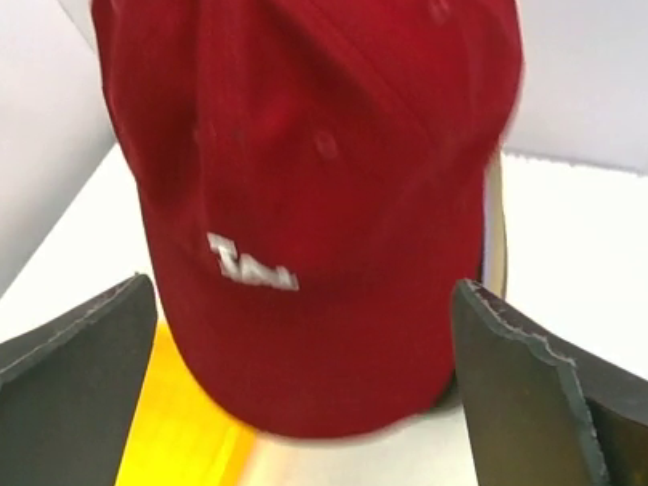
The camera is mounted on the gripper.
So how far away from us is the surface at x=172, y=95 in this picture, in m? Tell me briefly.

Looks like 0.230 meters.

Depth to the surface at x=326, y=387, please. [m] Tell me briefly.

Estimated at 0.293 meters.

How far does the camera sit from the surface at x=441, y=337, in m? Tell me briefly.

Maybe 0.294 meters.

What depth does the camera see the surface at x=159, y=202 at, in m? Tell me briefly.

Maybe 0.271 meters.

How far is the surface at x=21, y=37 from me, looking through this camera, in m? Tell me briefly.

Around 0.830 meters.

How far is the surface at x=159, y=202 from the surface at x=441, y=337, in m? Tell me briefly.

They're about 0.142 meters apart.

